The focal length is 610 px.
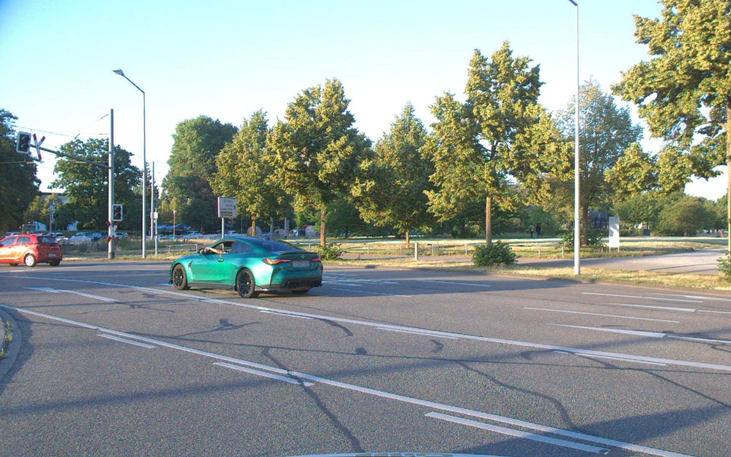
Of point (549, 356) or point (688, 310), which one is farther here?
point (688, 310)

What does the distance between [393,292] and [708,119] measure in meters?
13.1

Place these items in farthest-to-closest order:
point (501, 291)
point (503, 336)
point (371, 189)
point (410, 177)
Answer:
point (410, 177) → point (371, 189) → point (501, 291) → point (503, 336)

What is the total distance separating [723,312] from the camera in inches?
503

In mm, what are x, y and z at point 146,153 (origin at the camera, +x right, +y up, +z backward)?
(-13534, 4090, -37036)

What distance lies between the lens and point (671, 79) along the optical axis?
1957 cm

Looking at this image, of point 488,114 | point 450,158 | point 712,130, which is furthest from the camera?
point 450,158

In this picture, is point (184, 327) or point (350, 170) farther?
point (350, 170)

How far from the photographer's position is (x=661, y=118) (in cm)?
1985

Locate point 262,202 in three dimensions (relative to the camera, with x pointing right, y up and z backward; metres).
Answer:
(-7.81, 1.56, -44.11)

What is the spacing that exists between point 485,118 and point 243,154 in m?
23.6

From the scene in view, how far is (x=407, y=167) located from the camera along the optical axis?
38.3m

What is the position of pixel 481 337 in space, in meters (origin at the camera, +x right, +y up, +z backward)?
(1.66, -1.61, -9.25)

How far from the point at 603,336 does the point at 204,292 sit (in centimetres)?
997

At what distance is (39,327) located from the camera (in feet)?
31.6

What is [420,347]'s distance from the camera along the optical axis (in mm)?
8263

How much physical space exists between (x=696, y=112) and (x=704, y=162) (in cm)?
216

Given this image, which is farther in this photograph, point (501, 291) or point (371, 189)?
point (371, 189)

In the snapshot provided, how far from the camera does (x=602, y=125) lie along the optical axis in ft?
103

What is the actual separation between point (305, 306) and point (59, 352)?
563 cm

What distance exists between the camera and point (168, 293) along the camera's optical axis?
50.2 feet

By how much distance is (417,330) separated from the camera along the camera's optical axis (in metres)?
9.75

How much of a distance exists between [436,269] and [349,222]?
2072 inches
